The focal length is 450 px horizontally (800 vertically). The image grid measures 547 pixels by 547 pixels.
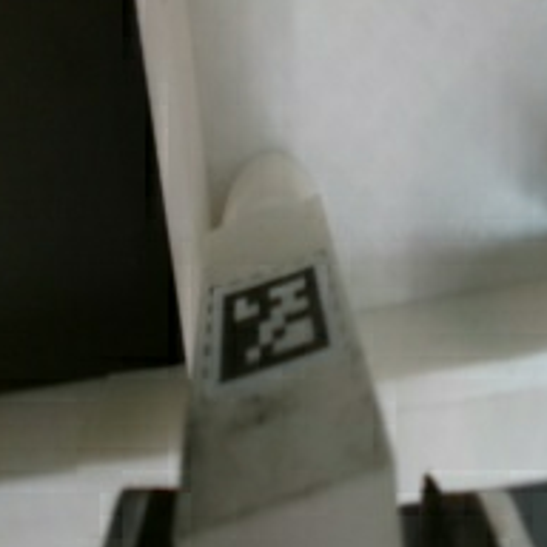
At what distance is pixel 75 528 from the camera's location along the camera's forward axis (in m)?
0.142

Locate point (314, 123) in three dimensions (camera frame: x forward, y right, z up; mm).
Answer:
(138, 13, 26)

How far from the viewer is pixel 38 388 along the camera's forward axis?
0.163 m

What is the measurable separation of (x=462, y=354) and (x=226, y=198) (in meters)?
0.077

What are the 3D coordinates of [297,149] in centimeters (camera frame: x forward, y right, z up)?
(13.9, 0.8, 2.2)

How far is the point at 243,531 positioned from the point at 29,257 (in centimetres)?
11.6

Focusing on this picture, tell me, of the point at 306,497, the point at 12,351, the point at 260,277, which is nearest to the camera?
the point at 306,497

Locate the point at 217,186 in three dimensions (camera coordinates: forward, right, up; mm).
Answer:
(143, -18, 15)

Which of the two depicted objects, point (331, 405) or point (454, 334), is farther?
point (454, 334)

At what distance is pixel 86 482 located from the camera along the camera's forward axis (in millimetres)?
138

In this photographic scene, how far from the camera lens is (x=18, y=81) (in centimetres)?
13.8

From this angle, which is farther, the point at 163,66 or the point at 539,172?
the point at 539,172

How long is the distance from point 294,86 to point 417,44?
3.7 cm

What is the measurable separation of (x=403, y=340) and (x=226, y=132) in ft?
0.215

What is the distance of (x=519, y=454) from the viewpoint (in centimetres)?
13.5

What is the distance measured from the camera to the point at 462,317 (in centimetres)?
14.1

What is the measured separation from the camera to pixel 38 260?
15.2 cm

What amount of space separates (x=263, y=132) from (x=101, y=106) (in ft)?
0.163

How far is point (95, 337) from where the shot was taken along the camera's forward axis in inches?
6.23

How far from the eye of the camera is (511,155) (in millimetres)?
139

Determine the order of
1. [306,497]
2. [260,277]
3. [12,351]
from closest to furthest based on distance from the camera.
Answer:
[306,497] → [260,277] → [12,351]

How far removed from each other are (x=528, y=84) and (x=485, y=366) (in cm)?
5.0

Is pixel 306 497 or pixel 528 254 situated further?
pixel 528 254
